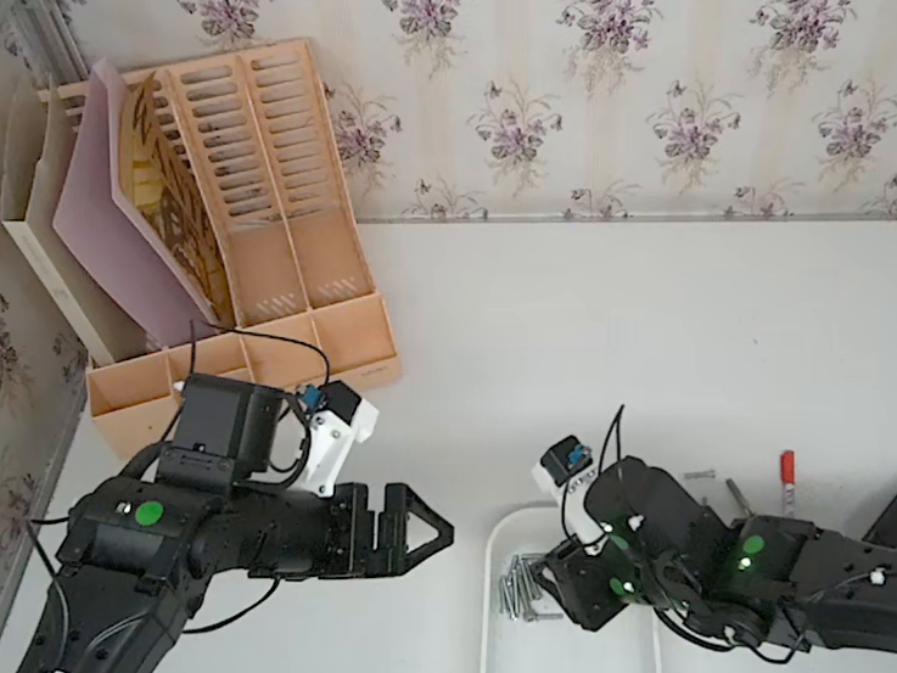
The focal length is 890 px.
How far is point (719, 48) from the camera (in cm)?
109.2
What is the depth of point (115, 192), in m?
0.837
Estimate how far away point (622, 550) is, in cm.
64.9
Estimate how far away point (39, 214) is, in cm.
82.4
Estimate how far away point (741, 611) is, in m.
0.594
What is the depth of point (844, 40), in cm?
107.8
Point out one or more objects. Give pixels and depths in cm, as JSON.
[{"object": "purple folder", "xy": [96, 222], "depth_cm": 85.6}, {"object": "beige folder", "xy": [34, 175], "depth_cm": 84.2}, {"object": "patterned brown book", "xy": [162, 186], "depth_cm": 99.4}]
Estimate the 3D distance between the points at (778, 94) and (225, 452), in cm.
84.5
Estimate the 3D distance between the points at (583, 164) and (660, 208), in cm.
13.7
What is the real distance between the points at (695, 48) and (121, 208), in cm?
67.7
